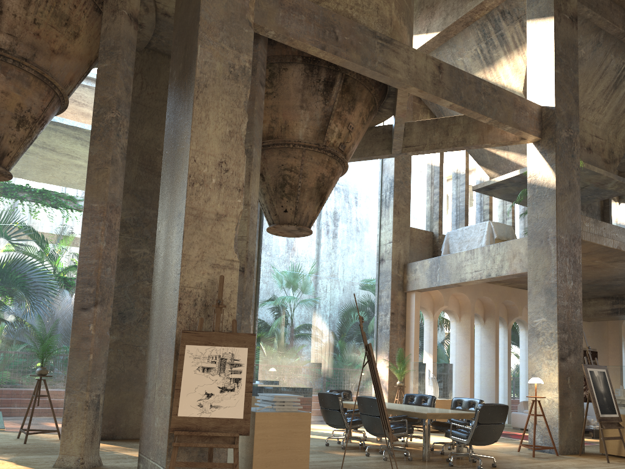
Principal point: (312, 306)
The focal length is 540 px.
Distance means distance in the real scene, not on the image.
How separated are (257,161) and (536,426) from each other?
21.6ft

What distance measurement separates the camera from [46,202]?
129 feet

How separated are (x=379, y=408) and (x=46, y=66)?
20.0 feet

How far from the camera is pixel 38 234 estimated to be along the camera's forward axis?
137ft

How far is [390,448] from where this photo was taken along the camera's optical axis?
794 centimetres

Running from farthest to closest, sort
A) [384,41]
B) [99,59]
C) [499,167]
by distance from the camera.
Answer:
1. [499,167]
2. [384,41]
3. [99,59]

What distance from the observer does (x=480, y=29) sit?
40.5ft

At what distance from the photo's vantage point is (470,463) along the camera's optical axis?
775cm

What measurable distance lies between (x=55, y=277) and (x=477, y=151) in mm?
35826

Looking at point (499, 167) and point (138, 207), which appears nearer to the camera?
point (138, 207)

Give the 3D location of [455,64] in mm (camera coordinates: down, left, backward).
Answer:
(-5994, -3522, -13257)

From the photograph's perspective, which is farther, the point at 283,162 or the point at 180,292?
the point at 283,162

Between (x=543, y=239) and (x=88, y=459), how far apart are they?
821 cm

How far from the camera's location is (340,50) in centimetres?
771

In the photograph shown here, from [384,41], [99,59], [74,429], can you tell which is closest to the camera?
[74,429]

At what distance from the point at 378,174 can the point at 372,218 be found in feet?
16.3

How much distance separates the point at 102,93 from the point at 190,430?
4428mm

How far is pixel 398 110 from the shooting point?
9132mm

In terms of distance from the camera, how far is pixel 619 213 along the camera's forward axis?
1917 cm

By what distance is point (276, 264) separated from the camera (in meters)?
54.1

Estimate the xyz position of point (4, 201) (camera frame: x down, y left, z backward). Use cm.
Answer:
(-1000, 2911, -5070)

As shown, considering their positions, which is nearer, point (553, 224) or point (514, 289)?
point (553, 224)

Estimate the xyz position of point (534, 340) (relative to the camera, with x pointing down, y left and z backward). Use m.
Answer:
(0.60, -4.02, -9.68)
